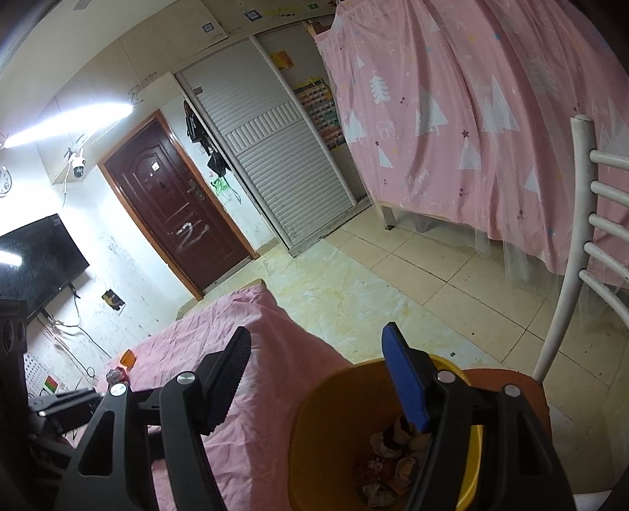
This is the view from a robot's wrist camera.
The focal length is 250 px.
A straight line from the surface at column 455, row 246 to the bin seen at column 313, row 399 would be 1.31 m long.
A straight line from the surface at column 125, row 338 to the surface at column 354, row 73 would be 2.40 m long.
A straight line from the surface at column 331, row 288 to the surface at column 182, row 276 would be 1.82 m long.
